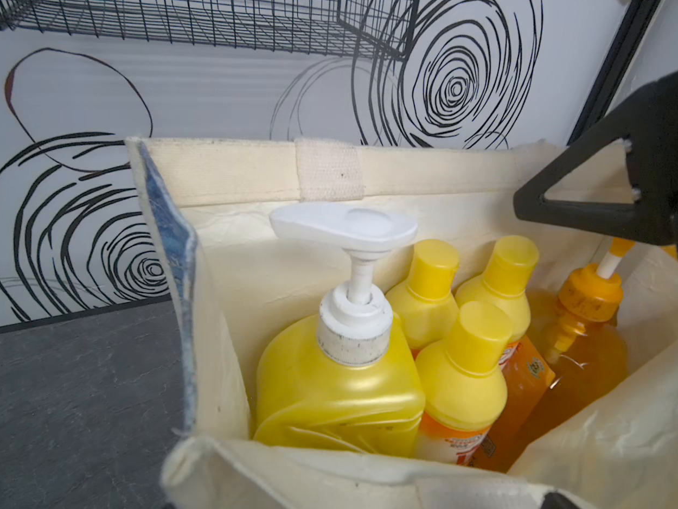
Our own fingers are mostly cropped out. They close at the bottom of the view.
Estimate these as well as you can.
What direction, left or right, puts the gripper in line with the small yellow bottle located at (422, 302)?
I'd say right.

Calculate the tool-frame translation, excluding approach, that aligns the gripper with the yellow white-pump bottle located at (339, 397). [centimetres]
It's 1.3 cm to the left and 2.5 cm down.

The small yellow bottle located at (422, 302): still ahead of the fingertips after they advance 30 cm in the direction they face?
no

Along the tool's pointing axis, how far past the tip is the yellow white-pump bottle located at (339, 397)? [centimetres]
Estimated 6.8 cm.

